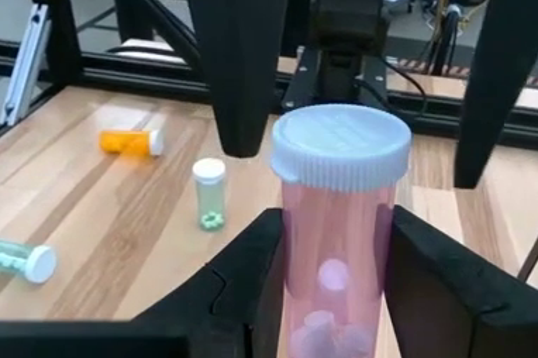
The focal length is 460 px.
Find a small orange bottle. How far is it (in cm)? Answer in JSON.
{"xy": [140, 143], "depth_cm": 48.3}
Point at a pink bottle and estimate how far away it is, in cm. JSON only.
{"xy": [340, 141], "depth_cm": 8.3}
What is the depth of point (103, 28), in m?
3.003
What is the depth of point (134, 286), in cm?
34.8
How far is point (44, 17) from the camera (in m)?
0.548
